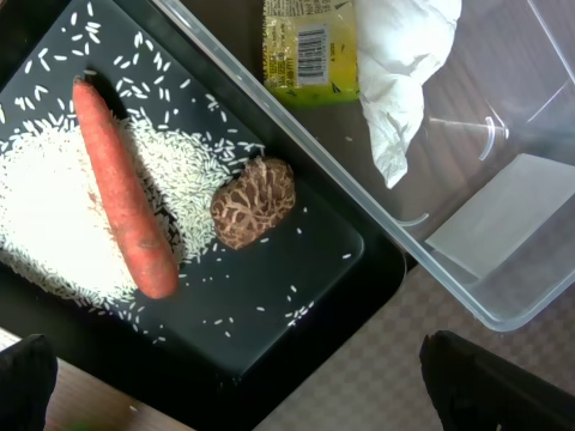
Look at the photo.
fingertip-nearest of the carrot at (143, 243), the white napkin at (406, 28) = carrot
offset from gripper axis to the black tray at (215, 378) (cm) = left by 1.9, down by 18.0
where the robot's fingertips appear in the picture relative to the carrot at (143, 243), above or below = below
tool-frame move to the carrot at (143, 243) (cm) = left by 5.6, down by 4.3, forward by 12.7
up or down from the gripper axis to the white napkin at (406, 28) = up
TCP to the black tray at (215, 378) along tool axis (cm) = 15.0
